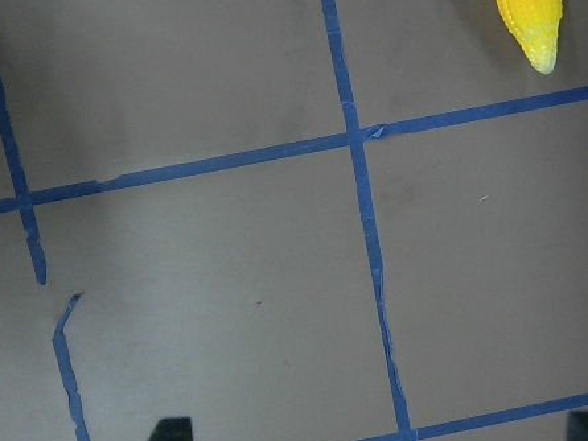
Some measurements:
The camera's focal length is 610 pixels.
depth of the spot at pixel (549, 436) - 492 millimeters
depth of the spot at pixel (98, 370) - 480 millimeters
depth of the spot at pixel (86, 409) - 485 millimeters
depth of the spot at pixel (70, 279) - 468 millimeters
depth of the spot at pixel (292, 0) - 435 millimeters
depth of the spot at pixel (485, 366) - 481 millimeters
